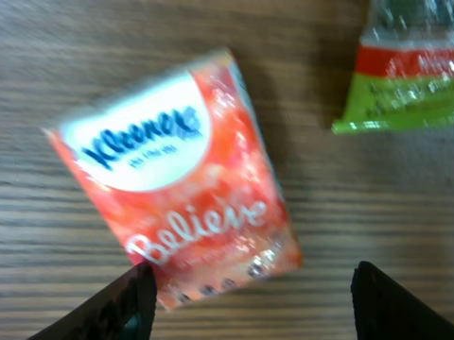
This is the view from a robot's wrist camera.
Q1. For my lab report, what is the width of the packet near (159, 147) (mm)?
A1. approx. 51 mm

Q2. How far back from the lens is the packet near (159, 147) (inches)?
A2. approx. 3.2 in

